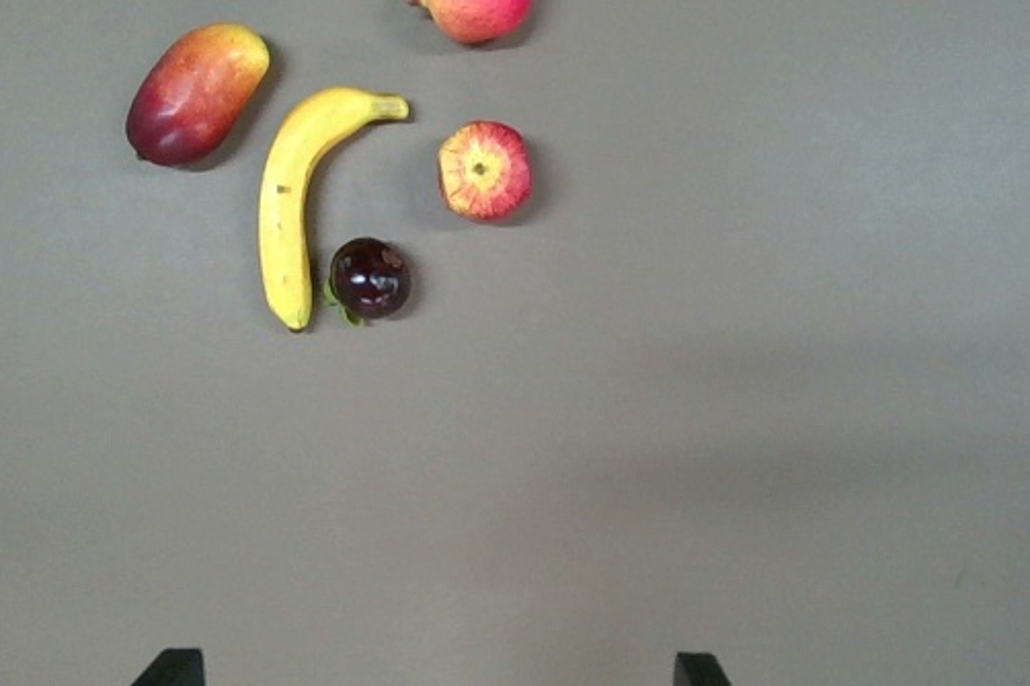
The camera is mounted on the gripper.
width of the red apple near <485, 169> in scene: 0.061 m
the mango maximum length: 0.114 m
